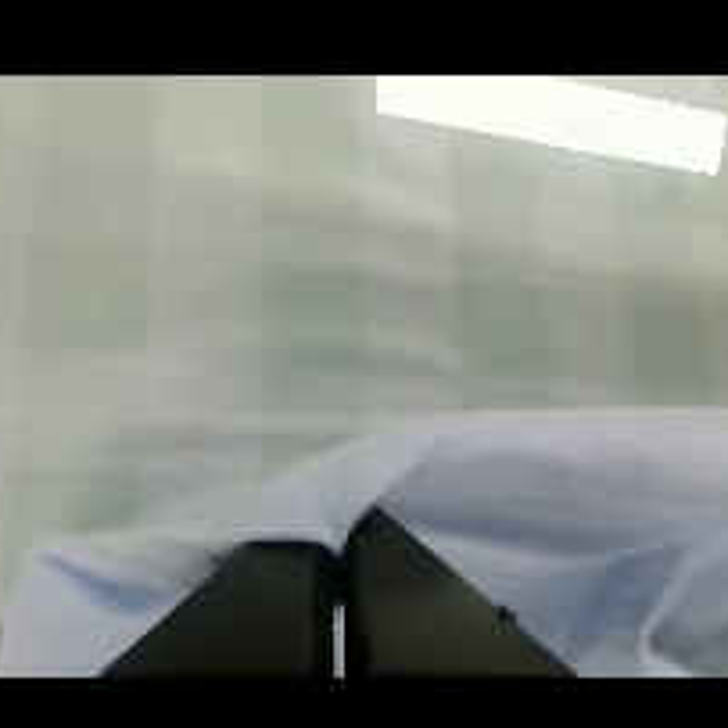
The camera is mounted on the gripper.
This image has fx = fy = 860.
the spot at x=686, y=152 vs the spot at x=84, y=270 farther - The spot at x=686, y=152
depth at the spot at x=432, y=349 - 32.3 cm
depth to the spot at x=607, y=378 - 34.9 cm
depth to the spot at x=722, y=138 - 40.9 cm
the spot at x=597, y=349 range from camera - 35.1 cm
estimated depth of the spot at x=407, y=410 - 31.3 cm
Distance (the spot at x=432, y=349, the spot at x=607, y=378) - 7.8 cm
